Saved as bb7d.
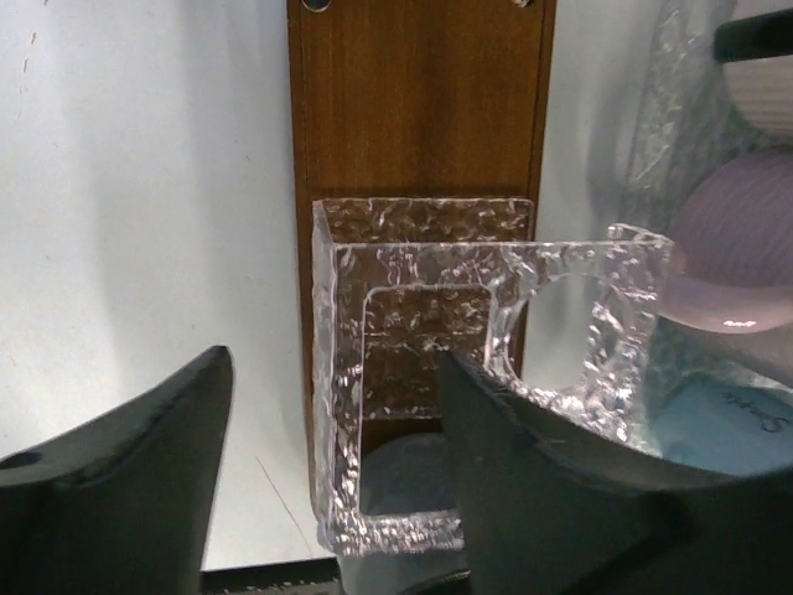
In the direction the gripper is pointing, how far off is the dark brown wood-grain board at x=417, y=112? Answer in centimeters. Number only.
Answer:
10.7
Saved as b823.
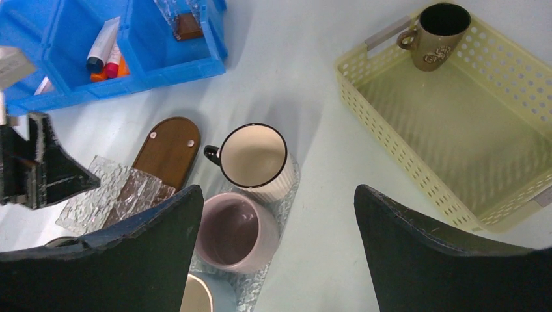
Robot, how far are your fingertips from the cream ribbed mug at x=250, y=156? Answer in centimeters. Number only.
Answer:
26.7
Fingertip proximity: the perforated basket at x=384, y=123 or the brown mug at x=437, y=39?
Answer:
perforated basket
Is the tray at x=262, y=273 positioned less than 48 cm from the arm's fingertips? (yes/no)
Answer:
Yes.
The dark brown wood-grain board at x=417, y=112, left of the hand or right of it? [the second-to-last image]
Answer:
right
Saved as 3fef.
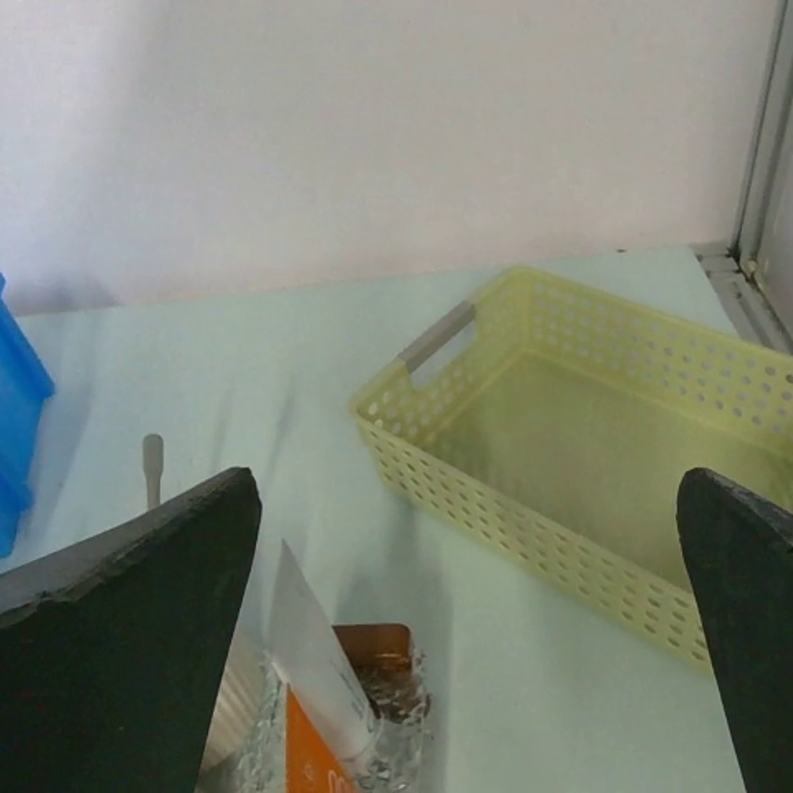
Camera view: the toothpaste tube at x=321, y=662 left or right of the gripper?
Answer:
left
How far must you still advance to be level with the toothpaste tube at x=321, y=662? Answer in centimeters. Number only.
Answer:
1.8
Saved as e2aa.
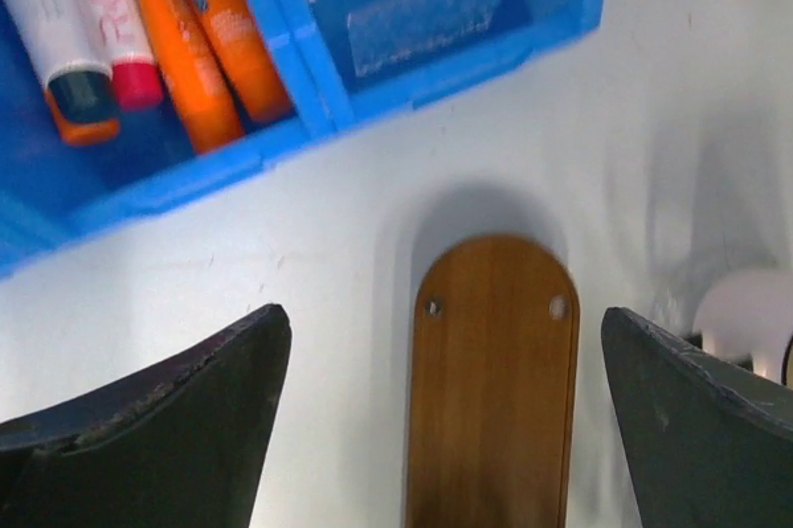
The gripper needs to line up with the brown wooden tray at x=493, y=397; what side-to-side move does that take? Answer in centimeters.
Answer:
2.8 right
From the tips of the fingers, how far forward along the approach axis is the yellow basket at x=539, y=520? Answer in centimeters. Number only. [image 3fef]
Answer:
12.1
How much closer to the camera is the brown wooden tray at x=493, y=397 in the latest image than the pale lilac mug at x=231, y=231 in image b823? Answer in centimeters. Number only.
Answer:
5.8
